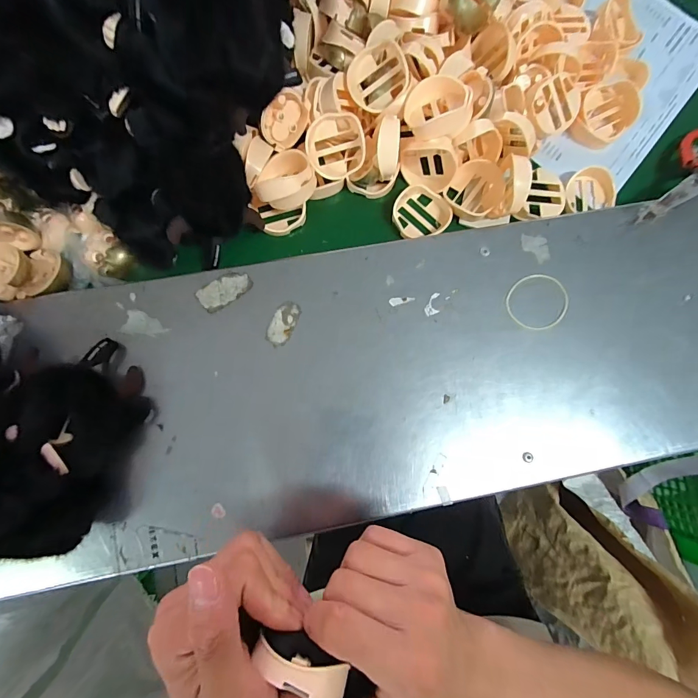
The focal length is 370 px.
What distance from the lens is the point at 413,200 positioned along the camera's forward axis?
1.261ft

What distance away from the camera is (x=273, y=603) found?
197 millimetres

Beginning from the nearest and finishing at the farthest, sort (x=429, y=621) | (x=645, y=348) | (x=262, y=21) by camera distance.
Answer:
(x=429, y=621), (x=262, y=21), (x=645, y=348)

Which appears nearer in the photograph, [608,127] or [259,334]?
[259,334]

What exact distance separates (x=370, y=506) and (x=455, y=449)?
0.285 ft

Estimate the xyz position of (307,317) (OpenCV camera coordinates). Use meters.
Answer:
(-0.037, -0.028, 0.333)

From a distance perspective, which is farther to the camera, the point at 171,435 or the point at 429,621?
the point at 171,435

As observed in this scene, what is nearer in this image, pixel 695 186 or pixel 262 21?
pixel 262 21

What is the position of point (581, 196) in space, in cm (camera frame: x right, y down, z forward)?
(25.3, -16.6, 40.1)

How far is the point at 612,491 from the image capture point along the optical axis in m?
0.617

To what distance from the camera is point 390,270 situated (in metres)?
0.346

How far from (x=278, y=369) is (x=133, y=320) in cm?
13.6

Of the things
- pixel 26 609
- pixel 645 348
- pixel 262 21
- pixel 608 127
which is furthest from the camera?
pixel 26 609

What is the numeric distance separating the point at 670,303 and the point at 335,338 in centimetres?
32.3

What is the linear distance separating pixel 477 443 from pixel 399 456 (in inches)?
2.73

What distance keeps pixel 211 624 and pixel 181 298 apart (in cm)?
25.2

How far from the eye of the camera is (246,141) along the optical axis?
12.91 inches

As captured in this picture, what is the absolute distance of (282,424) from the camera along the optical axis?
0.318 m

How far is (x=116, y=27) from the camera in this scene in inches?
10.43

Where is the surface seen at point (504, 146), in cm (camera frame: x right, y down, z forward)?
(15.7, -20.6, 37.4)

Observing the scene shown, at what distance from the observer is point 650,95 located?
42.4 centimetres

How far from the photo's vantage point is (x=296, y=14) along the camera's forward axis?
1.164 ft

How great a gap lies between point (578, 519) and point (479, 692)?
0.498 m
